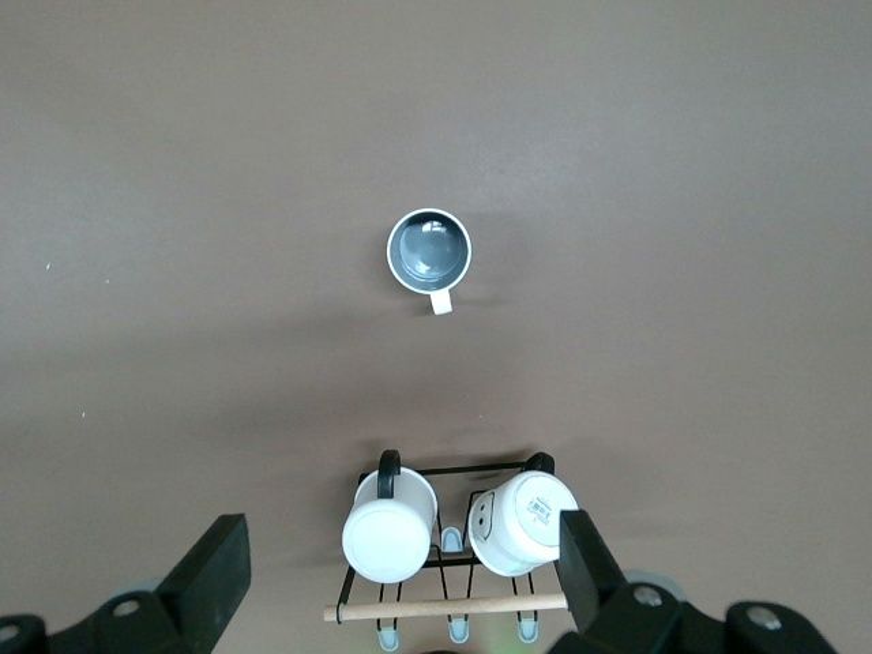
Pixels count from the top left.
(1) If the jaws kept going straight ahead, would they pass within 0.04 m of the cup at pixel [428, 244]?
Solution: no
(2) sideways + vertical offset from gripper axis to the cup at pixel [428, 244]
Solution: 0.003 m right and 0.103 m up.
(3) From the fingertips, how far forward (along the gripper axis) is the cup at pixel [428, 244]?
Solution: Approximately 0.421 m.
